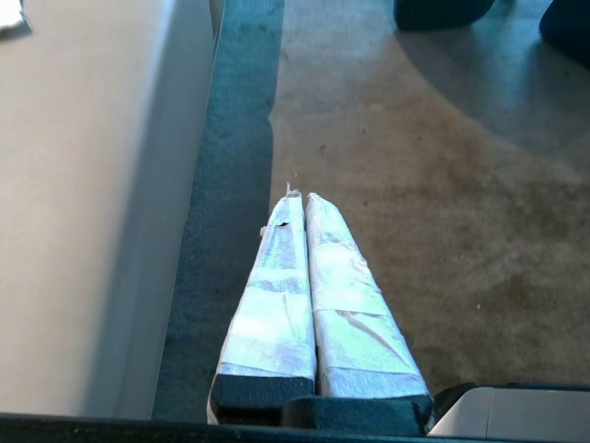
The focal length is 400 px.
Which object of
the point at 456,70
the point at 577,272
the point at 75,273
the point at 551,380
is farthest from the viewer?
the point at 456,70

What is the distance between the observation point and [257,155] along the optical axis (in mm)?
867

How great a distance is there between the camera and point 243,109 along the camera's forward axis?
36.12 inches

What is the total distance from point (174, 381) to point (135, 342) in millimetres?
348

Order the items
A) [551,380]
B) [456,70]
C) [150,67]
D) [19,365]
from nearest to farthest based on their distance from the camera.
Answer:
[19,365], [150,67], [551,380], [456,70]

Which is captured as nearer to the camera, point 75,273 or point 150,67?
point 75,273

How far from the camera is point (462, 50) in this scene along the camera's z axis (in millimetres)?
1033

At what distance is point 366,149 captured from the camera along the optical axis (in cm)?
89.0

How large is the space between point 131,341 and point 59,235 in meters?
0.116

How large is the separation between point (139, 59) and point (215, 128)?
499 millimetres

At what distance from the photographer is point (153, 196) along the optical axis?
1.308ft

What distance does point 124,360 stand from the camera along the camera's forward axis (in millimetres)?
334

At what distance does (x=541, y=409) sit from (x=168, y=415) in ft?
1.719

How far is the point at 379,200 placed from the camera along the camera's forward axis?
83.8 centimetres

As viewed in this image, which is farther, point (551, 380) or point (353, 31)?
point (353, 31)

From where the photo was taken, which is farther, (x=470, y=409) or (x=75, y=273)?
(x=470, y=409)

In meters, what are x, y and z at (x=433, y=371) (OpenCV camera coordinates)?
(0.238, 0.260, 0.700)

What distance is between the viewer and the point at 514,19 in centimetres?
109.1

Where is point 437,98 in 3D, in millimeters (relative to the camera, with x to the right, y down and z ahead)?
(332, -288, 962)

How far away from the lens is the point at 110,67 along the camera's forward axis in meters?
0.380

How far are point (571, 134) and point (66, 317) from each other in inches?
41.56

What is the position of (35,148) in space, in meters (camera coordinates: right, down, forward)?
(-0.227, -0.064, 0.330)

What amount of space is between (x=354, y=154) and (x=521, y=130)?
388mm
